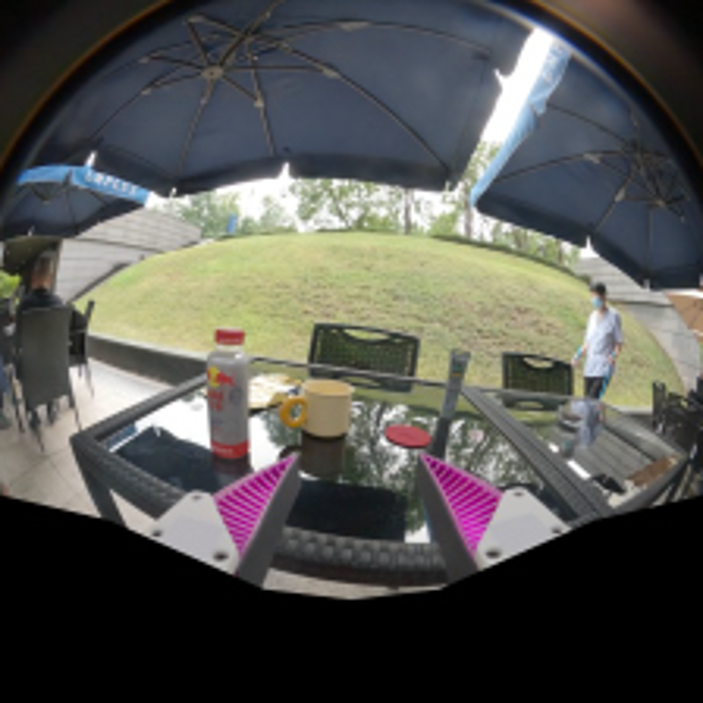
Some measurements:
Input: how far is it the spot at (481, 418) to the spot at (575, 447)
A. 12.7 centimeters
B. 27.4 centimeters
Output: B
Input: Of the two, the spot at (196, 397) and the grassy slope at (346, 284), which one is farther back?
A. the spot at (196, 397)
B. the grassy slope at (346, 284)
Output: B
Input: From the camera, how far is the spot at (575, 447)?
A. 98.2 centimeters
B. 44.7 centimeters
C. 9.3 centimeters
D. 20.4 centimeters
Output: B
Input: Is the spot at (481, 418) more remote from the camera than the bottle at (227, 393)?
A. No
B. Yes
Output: B
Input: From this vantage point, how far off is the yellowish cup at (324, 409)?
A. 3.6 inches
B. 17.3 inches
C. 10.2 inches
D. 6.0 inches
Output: B
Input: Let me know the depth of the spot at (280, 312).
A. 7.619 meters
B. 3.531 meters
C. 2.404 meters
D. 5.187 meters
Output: B
